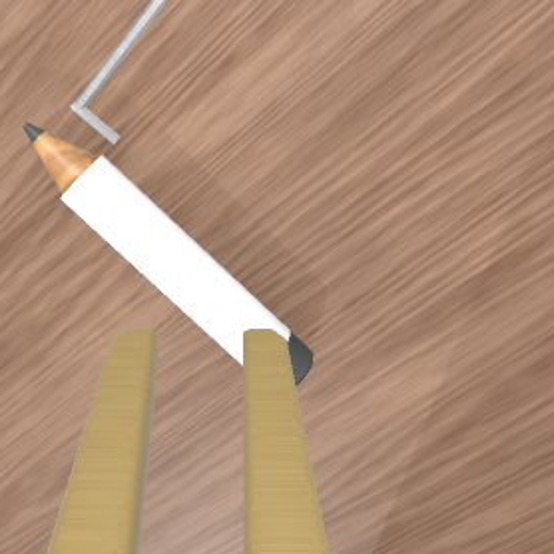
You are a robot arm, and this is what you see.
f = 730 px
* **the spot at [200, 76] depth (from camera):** 19.2 centimetres
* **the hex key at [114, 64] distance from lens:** 19.0 centimetres
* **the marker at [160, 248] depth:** 20.0 centimetres
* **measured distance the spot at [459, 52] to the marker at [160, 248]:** 9.4 centimetres
